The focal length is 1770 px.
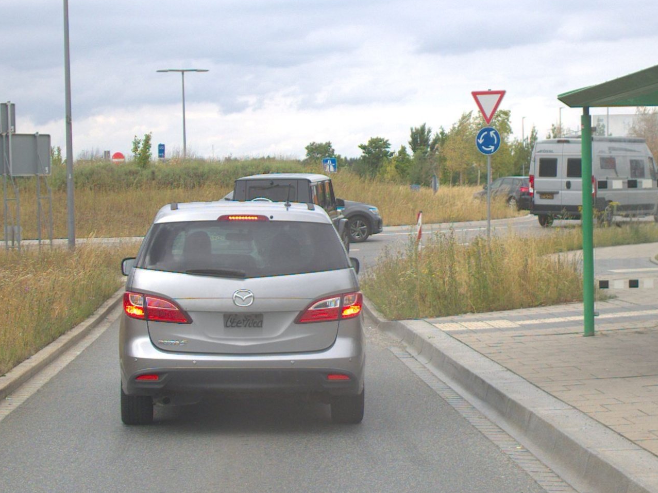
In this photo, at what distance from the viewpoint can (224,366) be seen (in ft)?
38.2

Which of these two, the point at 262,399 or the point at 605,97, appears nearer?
the point at 262,399

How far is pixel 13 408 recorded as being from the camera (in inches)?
538

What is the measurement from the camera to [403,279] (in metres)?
25.7

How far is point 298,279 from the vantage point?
11774 mm

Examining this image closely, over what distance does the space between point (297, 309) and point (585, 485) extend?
2.59 metres

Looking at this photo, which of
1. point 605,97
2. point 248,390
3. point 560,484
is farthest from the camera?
point 605,97

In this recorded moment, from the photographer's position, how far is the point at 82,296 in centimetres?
2244

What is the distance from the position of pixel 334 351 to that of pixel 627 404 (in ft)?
6.88

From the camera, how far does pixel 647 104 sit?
57.9ft

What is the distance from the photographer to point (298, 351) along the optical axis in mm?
11816

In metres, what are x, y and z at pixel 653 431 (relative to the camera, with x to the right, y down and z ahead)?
(1.97, 1.12, 10.77)

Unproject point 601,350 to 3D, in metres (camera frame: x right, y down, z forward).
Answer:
(2.51, 0.96, 16.37)

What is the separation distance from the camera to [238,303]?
462 inches

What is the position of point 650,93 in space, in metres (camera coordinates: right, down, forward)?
(2.73, -1.29, 15.12)

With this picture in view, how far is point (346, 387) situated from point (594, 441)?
1887 millimetres

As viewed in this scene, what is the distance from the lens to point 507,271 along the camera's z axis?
77.6ft

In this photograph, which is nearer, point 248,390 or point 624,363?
point 248,390

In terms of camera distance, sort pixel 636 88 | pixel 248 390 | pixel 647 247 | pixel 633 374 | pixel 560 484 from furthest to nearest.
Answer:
pixel 647 247, pixel 636 88, pixel 633 374, pixel 248 390, pixel 560 484

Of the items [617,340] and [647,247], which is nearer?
[617,340]

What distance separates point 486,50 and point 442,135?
2.04 meters

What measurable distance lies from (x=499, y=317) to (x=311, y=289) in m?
10.2

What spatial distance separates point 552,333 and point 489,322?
2235 mm
